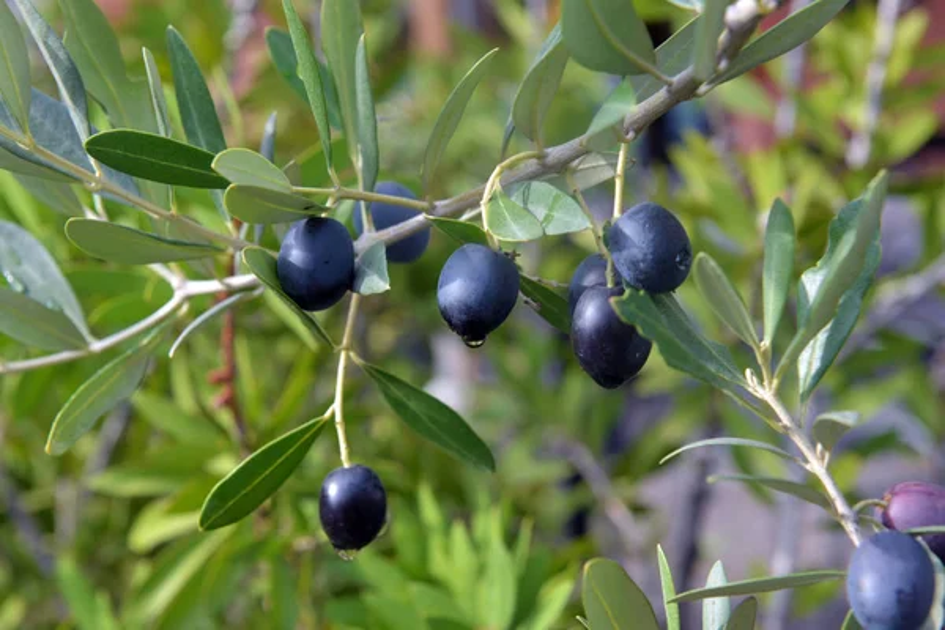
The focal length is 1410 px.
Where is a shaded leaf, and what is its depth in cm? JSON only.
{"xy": [761, 585], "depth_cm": 27.7}
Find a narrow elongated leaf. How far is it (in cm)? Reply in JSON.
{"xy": [837, 266], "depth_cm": 27.4}
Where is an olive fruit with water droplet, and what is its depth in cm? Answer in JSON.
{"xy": [607, 339], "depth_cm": 29.6}
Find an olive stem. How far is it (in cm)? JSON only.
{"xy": [342, 380], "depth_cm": 33.3}
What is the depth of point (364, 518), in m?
0.330
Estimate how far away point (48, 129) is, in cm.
33.3
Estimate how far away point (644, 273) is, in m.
0.294
